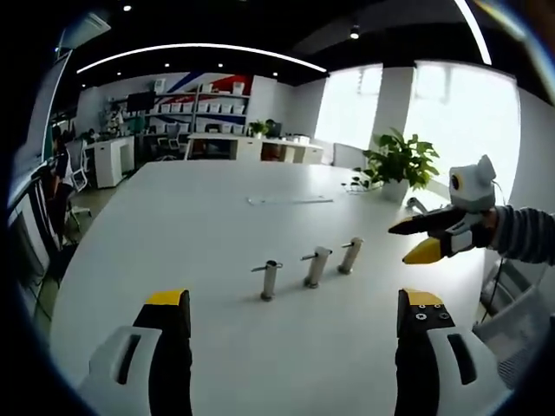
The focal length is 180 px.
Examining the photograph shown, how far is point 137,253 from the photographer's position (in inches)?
9.11

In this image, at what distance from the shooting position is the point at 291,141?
3405mm

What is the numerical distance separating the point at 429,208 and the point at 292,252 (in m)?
1.00

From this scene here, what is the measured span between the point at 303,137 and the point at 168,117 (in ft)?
11.98

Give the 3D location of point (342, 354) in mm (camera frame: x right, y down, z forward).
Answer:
(63, 166, 161)

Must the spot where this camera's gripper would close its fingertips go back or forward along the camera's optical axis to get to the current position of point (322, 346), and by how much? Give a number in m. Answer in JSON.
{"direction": "forward", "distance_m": 0.055}

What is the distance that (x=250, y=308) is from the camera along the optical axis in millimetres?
208

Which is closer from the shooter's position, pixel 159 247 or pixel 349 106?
pixel 159 247

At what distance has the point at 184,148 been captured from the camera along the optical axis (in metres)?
3.87

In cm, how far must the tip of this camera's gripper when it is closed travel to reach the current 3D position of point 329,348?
12.2

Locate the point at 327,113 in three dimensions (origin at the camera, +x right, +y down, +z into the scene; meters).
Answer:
(0.892, -2.309, 3.780)

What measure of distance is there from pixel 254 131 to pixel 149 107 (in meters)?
2.23

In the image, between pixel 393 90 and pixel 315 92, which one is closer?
pixel 393 90

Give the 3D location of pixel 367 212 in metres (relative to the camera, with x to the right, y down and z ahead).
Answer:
(0.269, 0.002, 0.595)

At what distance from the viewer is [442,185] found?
174.9 cm

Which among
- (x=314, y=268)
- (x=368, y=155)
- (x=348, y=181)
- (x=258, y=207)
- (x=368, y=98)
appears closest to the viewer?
(x=314, y=268)

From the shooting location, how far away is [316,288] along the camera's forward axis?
0.26 meters

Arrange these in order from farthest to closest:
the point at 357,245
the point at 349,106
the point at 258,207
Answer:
1. the point at 349,106
2. the point at 258,207
3. the point at 357,245

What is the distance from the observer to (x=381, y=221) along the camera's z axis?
54.2cm

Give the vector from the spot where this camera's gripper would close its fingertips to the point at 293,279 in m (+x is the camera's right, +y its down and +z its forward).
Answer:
(0.003, 0.045, 0.155)

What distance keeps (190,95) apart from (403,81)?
5041 mm

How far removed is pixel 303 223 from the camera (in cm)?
44.6

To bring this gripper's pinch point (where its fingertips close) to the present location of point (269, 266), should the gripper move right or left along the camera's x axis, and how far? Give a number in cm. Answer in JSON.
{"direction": "left", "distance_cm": 2.6}

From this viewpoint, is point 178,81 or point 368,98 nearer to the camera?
point 368,98

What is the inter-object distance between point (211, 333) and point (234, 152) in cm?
301.9

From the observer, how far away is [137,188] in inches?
17.84

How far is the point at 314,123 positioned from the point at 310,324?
4714mm
